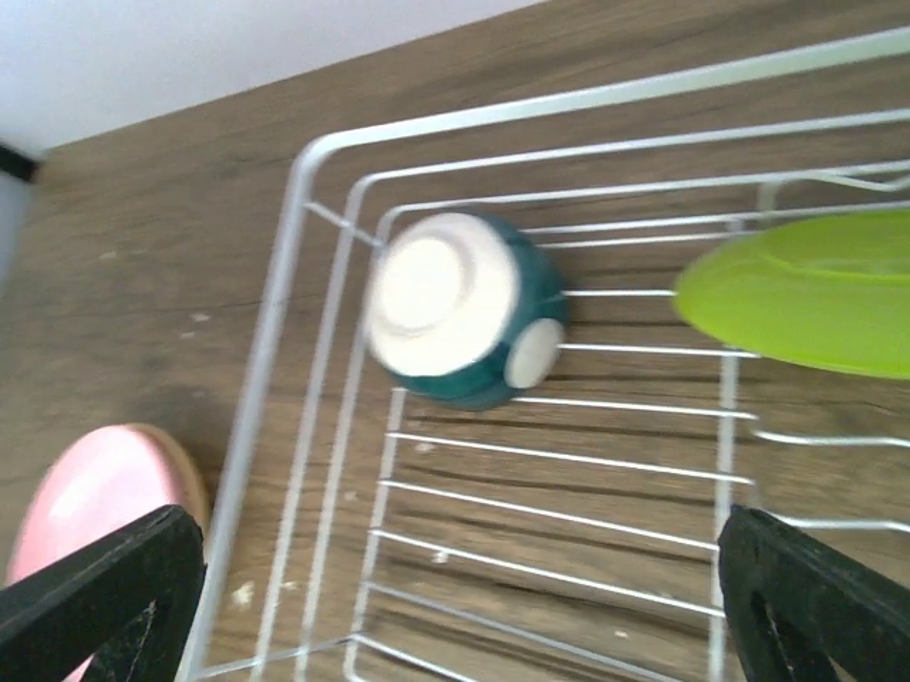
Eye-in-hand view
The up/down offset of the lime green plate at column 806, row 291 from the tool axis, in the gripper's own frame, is 0.9 centimeters up.
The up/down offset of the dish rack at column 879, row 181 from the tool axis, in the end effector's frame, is 2.8 centimeters up.
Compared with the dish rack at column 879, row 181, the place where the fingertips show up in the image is lower.
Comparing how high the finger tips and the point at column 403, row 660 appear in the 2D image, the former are higher.
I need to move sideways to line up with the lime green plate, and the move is 11.4 centimeters to the right.
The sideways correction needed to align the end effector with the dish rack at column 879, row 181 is 21.0 centimeters to the right.
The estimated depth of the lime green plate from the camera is 18.1 centimeters.
